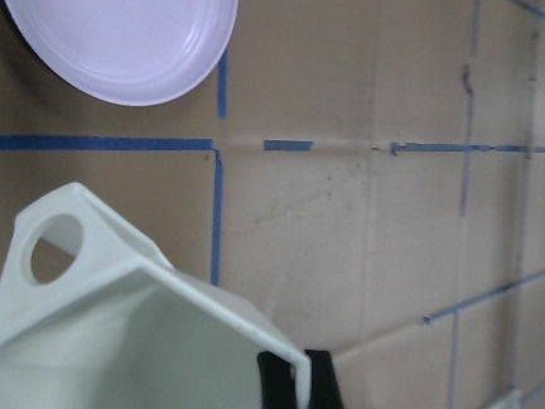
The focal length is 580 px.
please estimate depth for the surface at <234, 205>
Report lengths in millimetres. 505
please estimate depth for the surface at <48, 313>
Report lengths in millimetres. 163
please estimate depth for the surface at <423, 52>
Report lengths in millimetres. 650
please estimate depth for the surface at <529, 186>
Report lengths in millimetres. 849
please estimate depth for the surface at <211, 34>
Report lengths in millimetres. 459
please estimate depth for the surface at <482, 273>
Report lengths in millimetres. 791
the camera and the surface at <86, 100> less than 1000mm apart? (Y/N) Y
